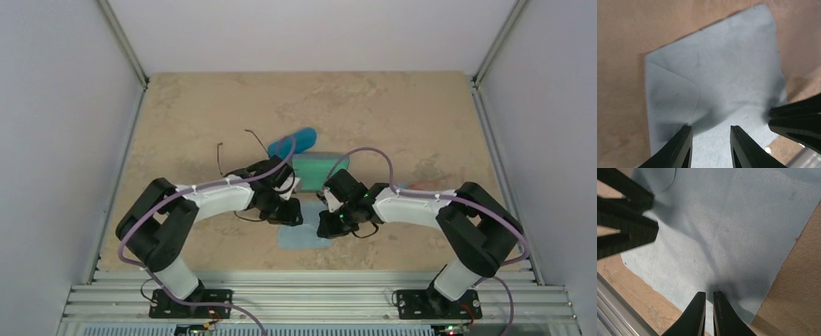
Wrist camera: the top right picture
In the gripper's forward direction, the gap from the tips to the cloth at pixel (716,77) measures 17 mm.
